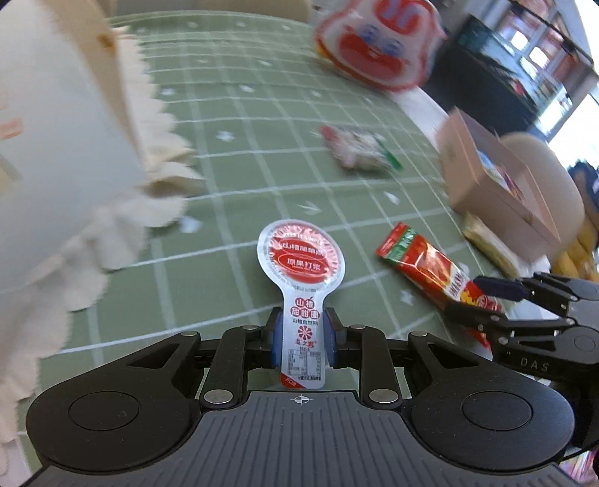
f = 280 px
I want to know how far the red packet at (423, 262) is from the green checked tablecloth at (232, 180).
I get 17.0 centimetres.
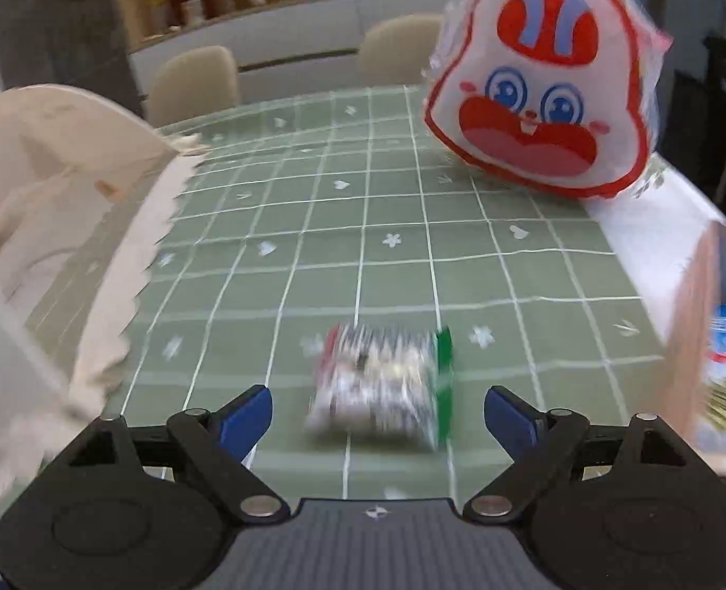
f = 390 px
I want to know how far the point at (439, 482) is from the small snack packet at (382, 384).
I get 5.4 centimetres.
